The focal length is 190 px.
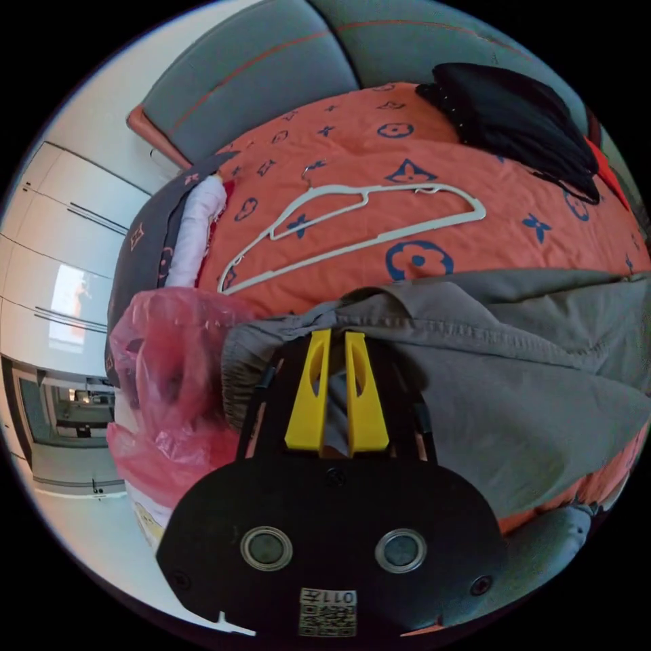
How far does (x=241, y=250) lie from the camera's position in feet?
1.151

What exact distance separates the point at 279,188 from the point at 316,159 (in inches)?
4.26

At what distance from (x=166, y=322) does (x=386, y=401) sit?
23.1 centimetres

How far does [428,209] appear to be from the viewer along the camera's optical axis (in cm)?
20.9

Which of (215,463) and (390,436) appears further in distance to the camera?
(215,463)

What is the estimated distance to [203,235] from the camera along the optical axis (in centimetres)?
39.1

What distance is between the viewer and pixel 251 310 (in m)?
0.290

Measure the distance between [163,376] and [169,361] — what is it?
1.7cm

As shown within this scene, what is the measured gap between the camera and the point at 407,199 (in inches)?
8.76

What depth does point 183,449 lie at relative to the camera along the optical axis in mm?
154

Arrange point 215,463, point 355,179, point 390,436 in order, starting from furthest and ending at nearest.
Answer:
point 355,179, point 215,463, point 390,436

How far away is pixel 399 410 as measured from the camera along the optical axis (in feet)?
0.237

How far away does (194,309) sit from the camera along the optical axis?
0.210 metres

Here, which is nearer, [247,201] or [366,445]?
[366,445]

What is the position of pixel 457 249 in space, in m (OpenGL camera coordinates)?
(0.156, 0.100, -0.188)

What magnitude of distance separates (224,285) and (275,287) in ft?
0.488

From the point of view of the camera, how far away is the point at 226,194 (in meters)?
0.418

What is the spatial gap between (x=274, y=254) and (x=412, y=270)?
22.2cm

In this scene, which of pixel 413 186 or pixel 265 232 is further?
pixel 265 232

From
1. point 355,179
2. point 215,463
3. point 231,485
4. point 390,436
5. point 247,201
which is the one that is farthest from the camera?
point 247,201

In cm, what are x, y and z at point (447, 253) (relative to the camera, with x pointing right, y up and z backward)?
(14.2, 9.3, -19.2)

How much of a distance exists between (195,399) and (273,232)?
11.61 inches

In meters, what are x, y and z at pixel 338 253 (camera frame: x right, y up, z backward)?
(0.015, 0.107, -0.250)
